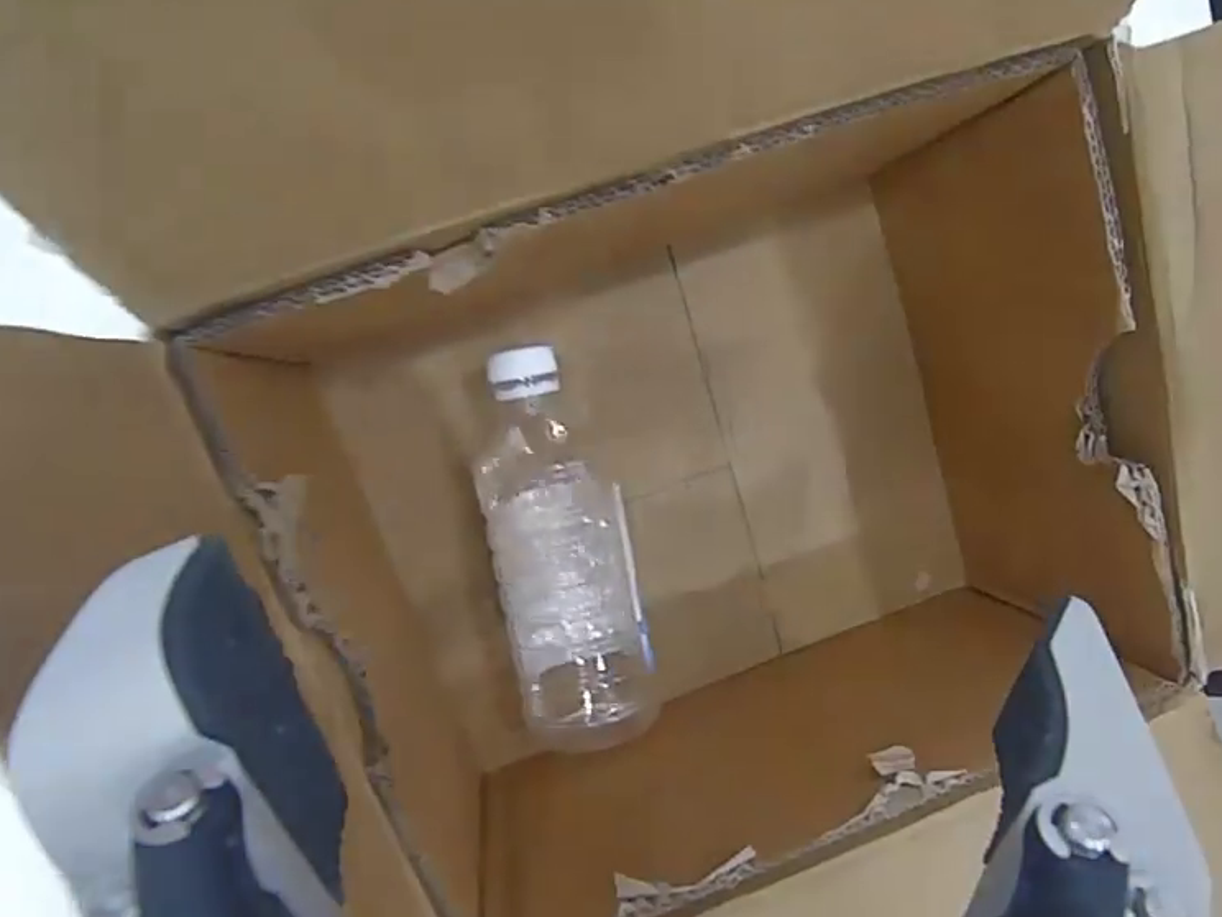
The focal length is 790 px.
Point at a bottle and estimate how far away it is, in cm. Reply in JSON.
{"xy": [555, 525], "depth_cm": 36.0}
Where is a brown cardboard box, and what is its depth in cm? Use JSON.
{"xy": [672, 36], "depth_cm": 18.6}
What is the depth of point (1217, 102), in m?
0.24
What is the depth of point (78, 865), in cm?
8.4
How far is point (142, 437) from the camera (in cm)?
18.9
